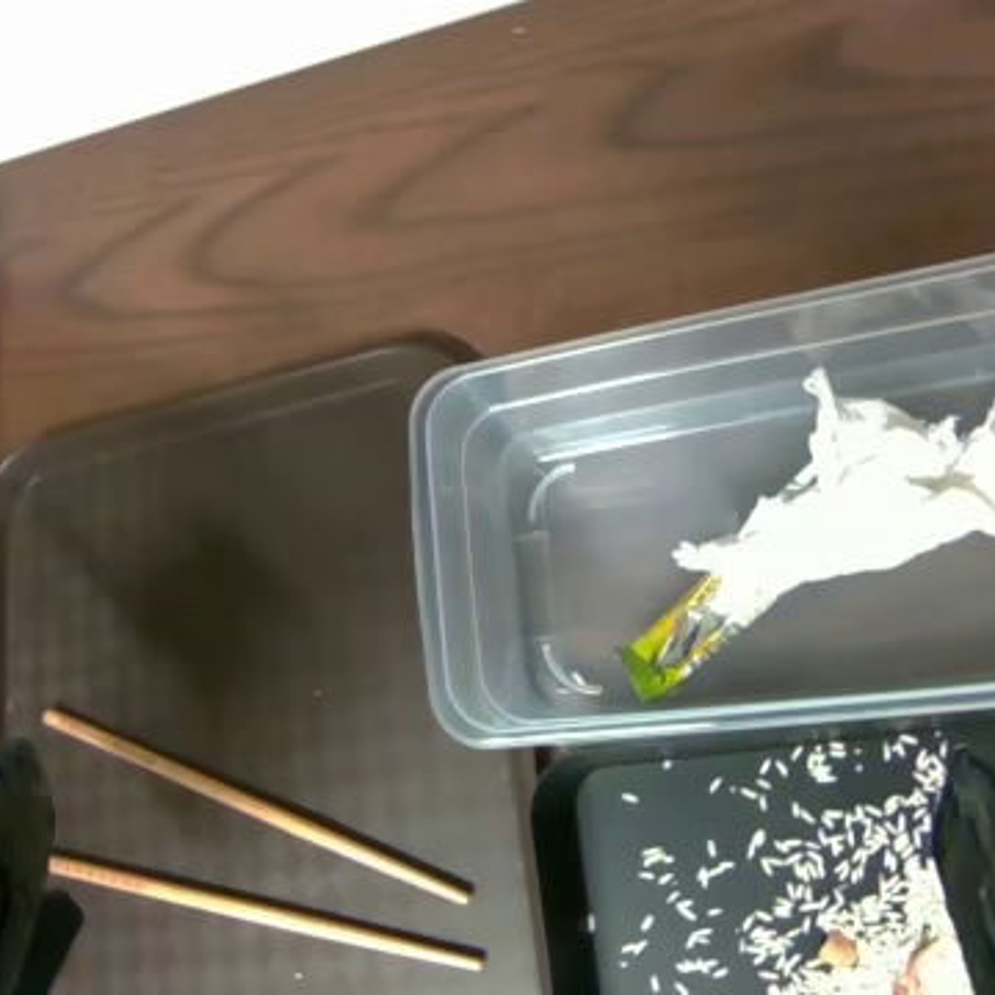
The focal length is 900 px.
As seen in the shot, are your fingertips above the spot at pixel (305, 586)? No
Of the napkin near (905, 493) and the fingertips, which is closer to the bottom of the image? The fingertips
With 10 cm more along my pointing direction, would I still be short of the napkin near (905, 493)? Yes
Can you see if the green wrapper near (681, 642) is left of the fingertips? No
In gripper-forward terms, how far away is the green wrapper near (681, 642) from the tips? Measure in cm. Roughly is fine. 21
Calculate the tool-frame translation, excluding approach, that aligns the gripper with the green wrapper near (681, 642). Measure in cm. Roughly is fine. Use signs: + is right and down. 7, 12
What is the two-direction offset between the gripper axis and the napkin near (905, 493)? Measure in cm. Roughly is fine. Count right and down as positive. 15, 6
